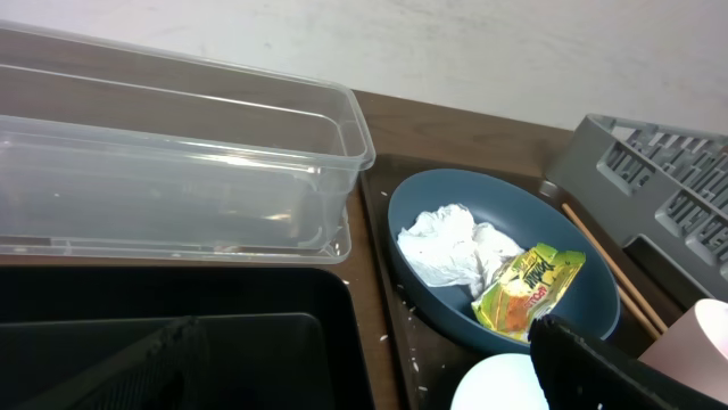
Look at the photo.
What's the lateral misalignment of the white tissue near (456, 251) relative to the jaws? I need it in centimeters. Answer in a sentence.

The lateral move that lines the hand up with the white tissue near (456, 251) is 7.9 cm right.

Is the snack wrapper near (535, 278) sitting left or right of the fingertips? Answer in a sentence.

Compared with the jaws, the snack wrapper near (535, 278) is off to the right.

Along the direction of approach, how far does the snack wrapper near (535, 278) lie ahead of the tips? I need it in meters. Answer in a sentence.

Projected onto the approach axis, the distance from the fingertips to the snack wrapper near (535, 278) comes to 0.194 m.

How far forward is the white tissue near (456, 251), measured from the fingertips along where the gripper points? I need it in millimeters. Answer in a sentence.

Measured along the approach axis, the fingertips are short of the white tissue near (456, 251) by 204 mm.

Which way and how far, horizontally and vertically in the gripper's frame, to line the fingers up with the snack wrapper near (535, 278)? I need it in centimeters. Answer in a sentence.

Aligning the claw with the snack wrapper near (535, 278) in the gripper's own frame takes 14.9 cm right and 12.8 cm down.

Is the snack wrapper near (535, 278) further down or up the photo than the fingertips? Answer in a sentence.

The snack wrapper near (535, 278) is further up in the photo.

